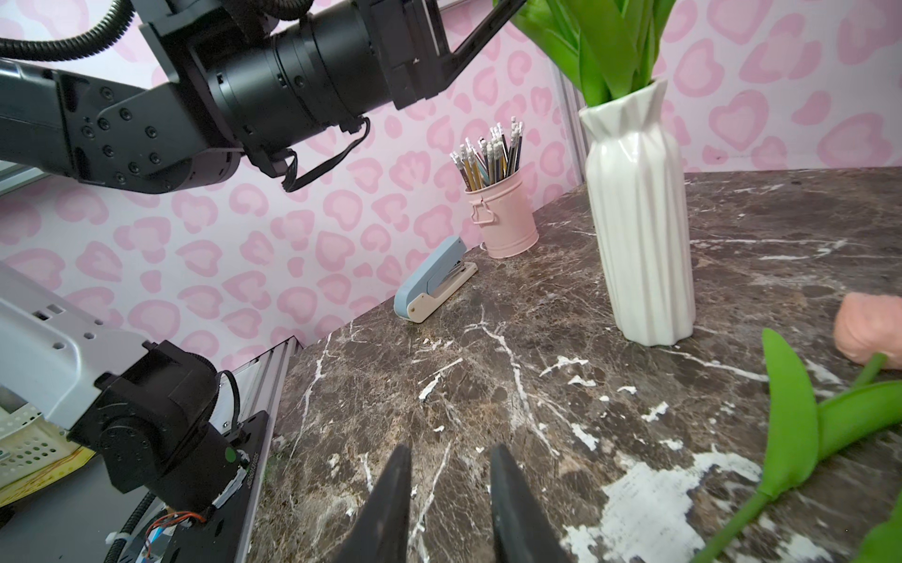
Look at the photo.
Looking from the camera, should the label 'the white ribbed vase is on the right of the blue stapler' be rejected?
no
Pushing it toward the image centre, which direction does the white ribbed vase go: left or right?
left
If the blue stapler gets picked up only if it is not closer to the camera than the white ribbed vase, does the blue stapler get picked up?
yes
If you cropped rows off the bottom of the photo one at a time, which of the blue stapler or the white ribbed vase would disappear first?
the blue stapler
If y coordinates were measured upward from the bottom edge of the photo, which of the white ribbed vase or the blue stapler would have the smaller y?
the blue stapler
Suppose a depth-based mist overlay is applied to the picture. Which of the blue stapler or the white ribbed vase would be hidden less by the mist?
the white ribbed vase
